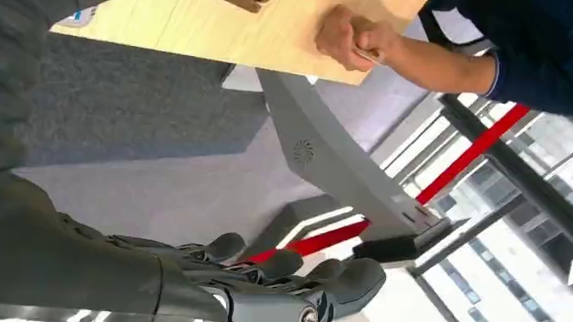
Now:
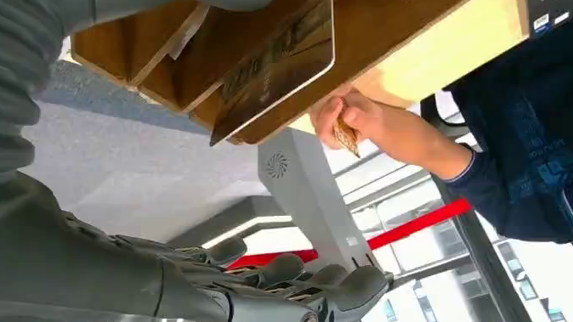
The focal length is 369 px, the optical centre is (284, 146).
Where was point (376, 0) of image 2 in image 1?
out of view
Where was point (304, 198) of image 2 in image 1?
[340, 173]
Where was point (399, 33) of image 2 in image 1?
out of view
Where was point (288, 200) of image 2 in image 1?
[325, 181]
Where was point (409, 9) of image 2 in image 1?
out of view
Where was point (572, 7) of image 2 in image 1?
out of view
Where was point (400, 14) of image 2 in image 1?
out of view
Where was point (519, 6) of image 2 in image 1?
out of view
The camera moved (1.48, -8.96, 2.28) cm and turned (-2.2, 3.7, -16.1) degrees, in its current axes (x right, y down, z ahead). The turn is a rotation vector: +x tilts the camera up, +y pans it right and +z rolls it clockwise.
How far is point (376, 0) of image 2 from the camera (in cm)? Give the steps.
Same point in image 1: out of view, so can't triangulate
Estimated depth ≈ 13.7 cm
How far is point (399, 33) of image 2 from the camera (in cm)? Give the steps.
Same point in image 1: out of view, so can't triangulate
Estimated depth ≈ 12.8 cm
